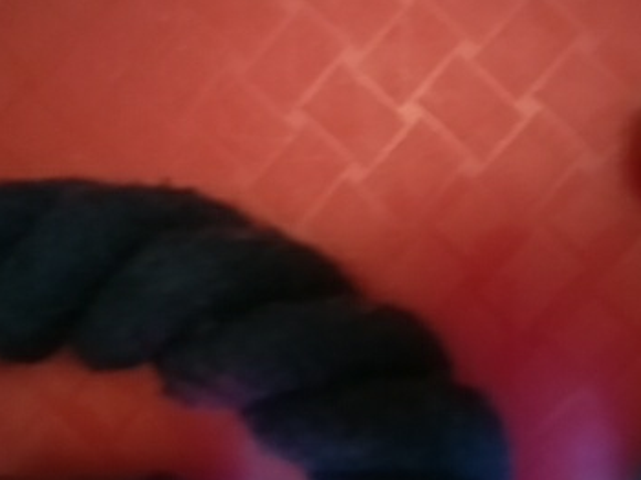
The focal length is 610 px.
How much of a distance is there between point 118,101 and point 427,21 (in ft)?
0.108

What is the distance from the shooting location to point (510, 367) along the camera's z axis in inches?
2.28

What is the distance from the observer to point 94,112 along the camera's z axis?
66 mm

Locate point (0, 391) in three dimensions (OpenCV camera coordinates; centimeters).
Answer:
(-3.6, 1.7, 6.8)

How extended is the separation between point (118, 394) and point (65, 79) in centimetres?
3.4

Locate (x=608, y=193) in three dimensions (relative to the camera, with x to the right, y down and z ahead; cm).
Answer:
(2.8, -0.5, 5.7)

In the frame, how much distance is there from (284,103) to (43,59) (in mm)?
27

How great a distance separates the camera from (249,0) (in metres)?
0.064

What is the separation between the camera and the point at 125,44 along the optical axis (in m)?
0.066

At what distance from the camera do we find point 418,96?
2.37 inches

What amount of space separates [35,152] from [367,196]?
0.118ft

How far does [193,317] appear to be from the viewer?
5.5 centimetres

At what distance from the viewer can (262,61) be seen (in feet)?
0.207

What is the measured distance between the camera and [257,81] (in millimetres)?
63

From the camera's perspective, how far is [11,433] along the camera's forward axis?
6.8cm

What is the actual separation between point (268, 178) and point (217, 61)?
0.043 ft

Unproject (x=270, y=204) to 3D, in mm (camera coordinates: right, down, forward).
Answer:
(-5, -4, 63)
